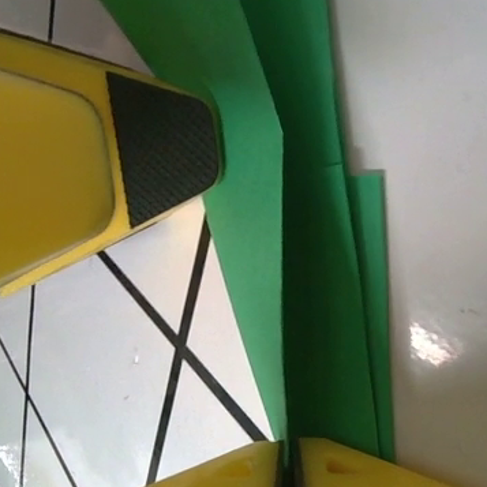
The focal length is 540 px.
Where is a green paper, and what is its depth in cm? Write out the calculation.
Location: (366, 187)
Opposite edges: (365, 173), (377, 421)
Size in the image = √((377 − 365)² + (421 − 173)²) = 248 px
Real size ≈ 3.9 cm
Distance from the camera = focal length × real size / size in the image = 540 × 3.9 / 248 = 8.5 cm
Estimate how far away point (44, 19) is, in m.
0.172
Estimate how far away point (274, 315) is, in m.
0.096
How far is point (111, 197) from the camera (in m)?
0.070
